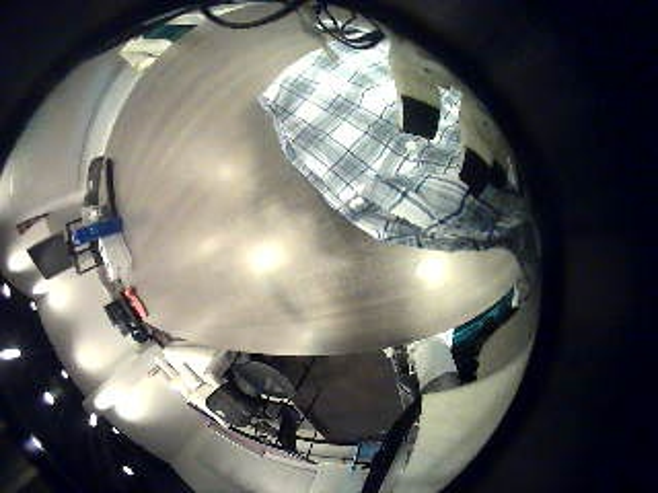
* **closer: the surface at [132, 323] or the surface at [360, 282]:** surface at [360, 282]
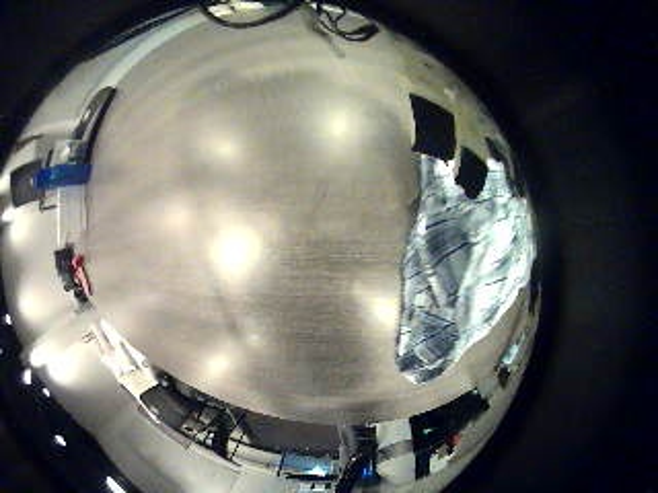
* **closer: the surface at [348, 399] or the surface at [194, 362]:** surface at [348, 399]
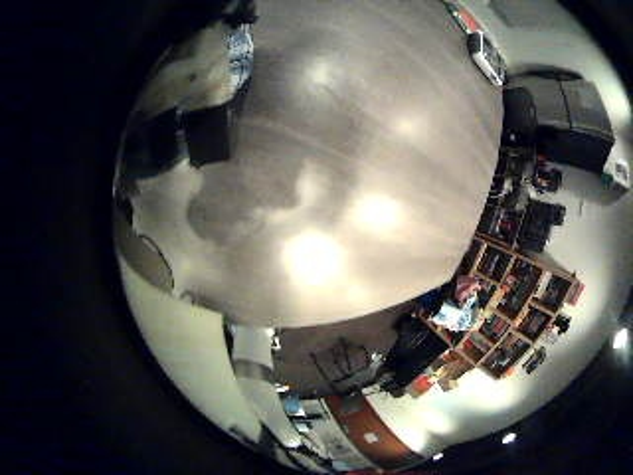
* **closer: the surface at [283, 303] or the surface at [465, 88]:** surface at [283, 303]
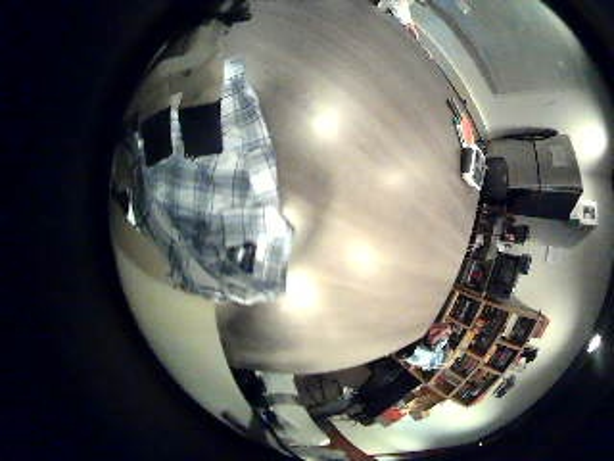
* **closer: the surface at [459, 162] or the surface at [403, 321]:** surface at [403, 321]
